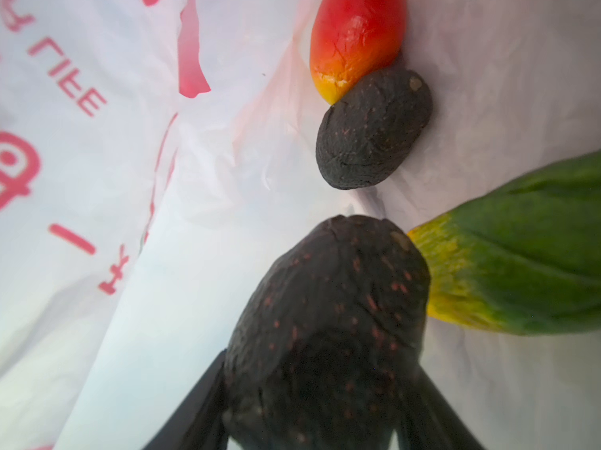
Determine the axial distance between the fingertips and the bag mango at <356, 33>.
9.7 centimetres.
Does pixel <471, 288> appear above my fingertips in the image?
Yes.
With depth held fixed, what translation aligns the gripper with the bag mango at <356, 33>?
2.5 centimetres to the right, 10.3 centimetres up.
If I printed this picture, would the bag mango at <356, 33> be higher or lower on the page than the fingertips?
Higher.
